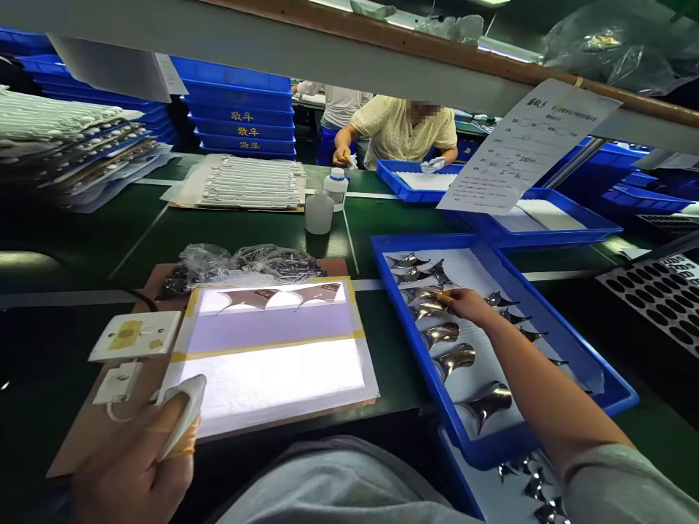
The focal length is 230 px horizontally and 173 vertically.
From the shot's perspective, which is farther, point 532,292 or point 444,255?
point 444,255

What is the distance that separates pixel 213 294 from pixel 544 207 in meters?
1.169

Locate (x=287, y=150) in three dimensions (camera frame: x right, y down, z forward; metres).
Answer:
(-0.263, -0.649, 1.042)

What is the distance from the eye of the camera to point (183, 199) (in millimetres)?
738

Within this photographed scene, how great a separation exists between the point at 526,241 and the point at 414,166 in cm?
74.9

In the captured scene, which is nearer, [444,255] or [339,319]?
[339,319]

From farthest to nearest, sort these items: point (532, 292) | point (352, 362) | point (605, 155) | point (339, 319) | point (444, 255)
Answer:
point (605, 155) > point (444, 255) > point (532, 292) > point (339, 319) > point (352, 362)

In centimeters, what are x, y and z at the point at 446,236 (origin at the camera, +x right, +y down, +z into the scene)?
(29.3, -10.1, 66.7)

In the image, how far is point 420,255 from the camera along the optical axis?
63.6 cm

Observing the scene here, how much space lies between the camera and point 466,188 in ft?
1.113

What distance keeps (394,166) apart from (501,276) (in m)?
0.830

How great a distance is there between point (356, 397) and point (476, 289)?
43.8 cm

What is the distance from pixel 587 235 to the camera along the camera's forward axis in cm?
74.6

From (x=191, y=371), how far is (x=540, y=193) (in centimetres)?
139.7

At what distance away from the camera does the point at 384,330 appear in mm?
526

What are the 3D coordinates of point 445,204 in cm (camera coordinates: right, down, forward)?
(15.8, -12.3, 36.1)

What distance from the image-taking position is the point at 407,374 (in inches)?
17.13

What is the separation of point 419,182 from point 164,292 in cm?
107.2

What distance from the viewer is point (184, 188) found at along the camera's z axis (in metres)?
0.777

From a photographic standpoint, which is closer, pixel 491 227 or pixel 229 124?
pixel 491 227

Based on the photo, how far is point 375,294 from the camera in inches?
23.15

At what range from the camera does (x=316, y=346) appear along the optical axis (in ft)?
1.372

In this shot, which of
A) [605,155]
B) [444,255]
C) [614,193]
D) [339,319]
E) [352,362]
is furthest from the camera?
[614,193]
